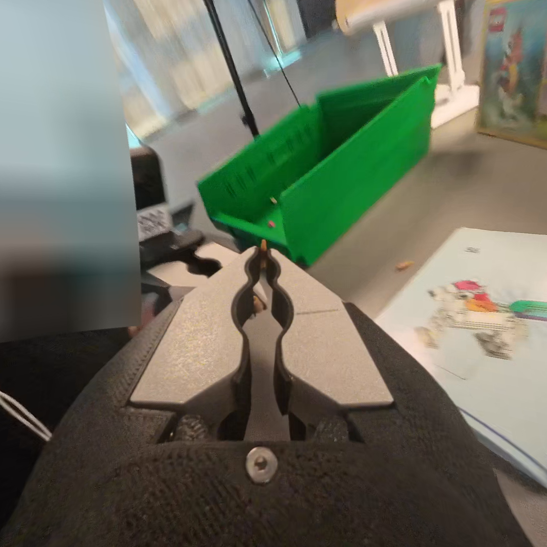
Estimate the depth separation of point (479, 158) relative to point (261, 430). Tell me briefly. Measured from the camera, point (479, 158) sits behind point (261, 430) by 13.3 cm.
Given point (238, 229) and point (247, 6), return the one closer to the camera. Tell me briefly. Of point (238, 229) and point (247, 6), nearest the camera position is point (238, 229).
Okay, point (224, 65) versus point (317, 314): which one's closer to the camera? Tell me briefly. From the camera's viewpoint, the closer of point (224, 65) and point (317, 314) is point (317, 314).
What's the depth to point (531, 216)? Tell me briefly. Point (531, 216) sits 25.8 cm from the camera.
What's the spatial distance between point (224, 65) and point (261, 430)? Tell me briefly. From point (224, 65) to point (261, 430) it is 288.9 cm.
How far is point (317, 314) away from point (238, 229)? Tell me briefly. Point (317, 314) and point (238, 229) sit about 29.6 cm from each other.
